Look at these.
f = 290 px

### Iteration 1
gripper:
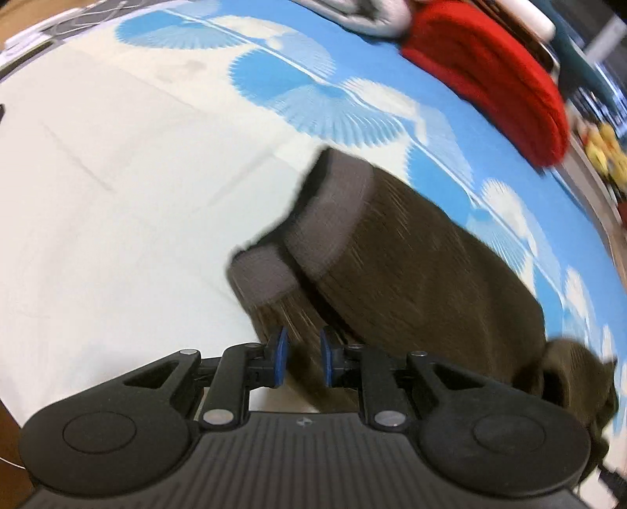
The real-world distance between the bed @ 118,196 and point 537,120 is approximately 95.2 cm.

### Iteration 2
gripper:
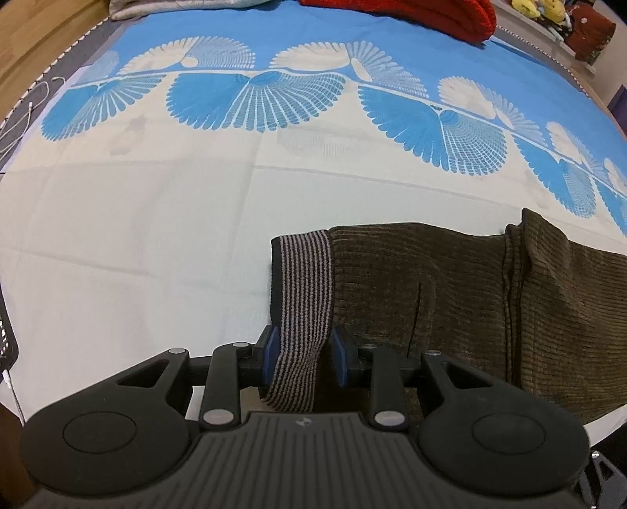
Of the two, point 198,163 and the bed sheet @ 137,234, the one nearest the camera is the bed sheet @ 137,234.

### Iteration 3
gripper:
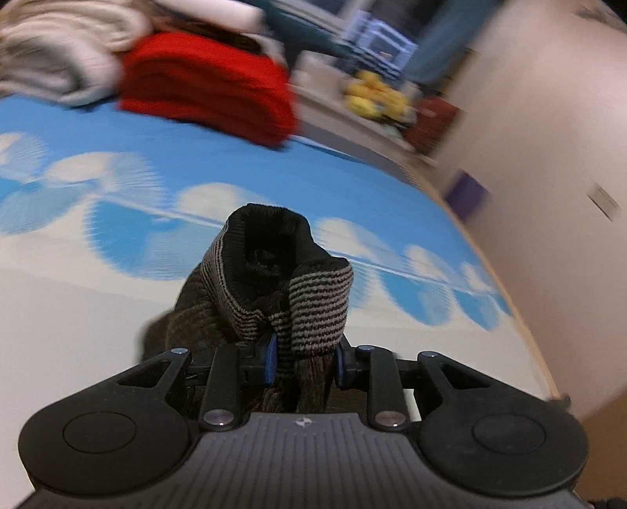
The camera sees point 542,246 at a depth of 112.6 cm.
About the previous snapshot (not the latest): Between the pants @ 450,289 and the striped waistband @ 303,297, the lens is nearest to the striped waistband.
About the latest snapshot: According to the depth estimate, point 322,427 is 5.8 cm from the camera.
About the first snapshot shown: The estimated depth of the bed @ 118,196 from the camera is 23.8 cm.
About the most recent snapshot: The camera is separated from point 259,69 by 72.9 cm.
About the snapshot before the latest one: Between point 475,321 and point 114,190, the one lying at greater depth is point 114,190.
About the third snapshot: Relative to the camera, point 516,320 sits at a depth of 88.2 cm.
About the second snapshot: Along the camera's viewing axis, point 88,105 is 35.6 cm out.
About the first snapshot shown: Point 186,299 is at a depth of 22.6 cm.
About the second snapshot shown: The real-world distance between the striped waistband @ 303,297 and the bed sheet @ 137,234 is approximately 19.8 cm.
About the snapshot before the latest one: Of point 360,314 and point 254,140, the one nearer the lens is point 360,314.
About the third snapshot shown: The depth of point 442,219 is 125.5 cm.
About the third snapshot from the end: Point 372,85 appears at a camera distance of 43.2 cm.
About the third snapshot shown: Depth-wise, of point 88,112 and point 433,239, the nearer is point 88,112.
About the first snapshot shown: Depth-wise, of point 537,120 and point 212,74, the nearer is point 212,74.
